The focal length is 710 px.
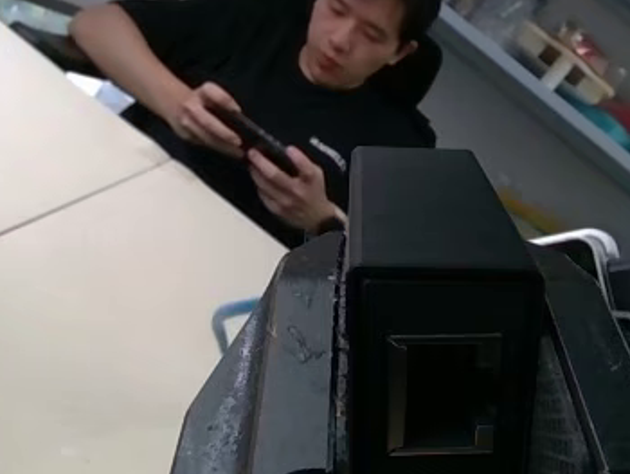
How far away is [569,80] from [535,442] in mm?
1629

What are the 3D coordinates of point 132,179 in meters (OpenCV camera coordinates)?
(-0.152, -0.049, 0.599)

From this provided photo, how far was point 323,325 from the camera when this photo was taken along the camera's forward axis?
72mm

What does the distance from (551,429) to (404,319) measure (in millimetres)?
18

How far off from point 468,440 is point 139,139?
26.25 inches

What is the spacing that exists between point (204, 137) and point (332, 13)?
34.0cm

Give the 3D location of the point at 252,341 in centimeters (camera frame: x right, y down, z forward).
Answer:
(-0.6, 1.1, 7.4)

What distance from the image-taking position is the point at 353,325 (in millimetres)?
71

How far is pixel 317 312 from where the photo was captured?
0.242 ft

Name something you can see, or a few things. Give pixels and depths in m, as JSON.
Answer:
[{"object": "seated person", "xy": [296, 91], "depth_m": 1.119}]

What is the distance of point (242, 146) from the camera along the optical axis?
0.845 m

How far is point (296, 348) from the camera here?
0.069 metres

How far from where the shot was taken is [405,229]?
7.9 cm

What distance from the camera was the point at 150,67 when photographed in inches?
39.00

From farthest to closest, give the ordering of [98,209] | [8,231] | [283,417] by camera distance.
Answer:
[98,209] → [8,231] → [283,417]

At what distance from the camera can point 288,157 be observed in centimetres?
84.0

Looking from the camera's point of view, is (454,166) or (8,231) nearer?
(454,166)

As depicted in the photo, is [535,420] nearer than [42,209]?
Yes
